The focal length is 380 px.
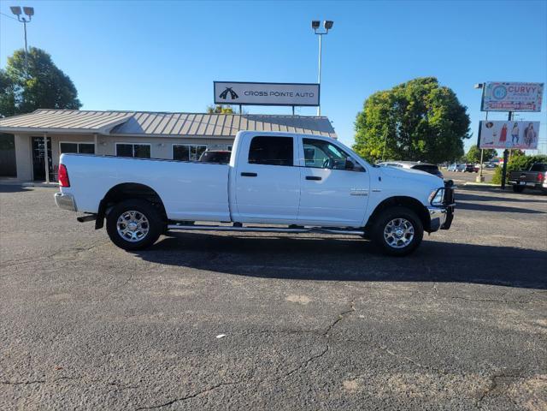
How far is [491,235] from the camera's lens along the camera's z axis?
920 centimetres

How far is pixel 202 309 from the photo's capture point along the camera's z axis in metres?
4.26

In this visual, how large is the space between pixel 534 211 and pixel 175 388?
52.5 feet

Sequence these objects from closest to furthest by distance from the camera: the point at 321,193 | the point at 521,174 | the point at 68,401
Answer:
the point at 68,401 → the point at 321,193 → the point at 521,174

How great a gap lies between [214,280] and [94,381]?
8.10 ft

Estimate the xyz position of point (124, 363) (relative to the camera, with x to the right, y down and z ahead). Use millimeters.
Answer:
(-1216, 1286, 3137)

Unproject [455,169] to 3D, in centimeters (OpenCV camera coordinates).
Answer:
(3717, -740, 7838)

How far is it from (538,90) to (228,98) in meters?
21.7

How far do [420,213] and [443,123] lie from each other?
28242mm

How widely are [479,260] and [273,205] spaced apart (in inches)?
145

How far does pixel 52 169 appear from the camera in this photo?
74.9 ft

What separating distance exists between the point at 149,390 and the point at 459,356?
8.48ft

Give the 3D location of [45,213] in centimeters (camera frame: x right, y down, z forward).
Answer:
(-644, 23, 1088)

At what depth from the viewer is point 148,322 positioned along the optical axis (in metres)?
3.90

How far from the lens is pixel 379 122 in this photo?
34781mm

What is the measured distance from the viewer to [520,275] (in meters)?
5.81

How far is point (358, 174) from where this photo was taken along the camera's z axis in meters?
6.62

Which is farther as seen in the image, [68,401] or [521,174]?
[521,174]

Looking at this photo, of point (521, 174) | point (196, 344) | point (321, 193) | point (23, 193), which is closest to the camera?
point (196, 344)

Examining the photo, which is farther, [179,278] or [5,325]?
[179,278]

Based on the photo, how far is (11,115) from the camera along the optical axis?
129ft

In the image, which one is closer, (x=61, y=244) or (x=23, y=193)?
(x=61, y=244)

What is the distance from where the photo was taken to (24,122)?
72.1 ft
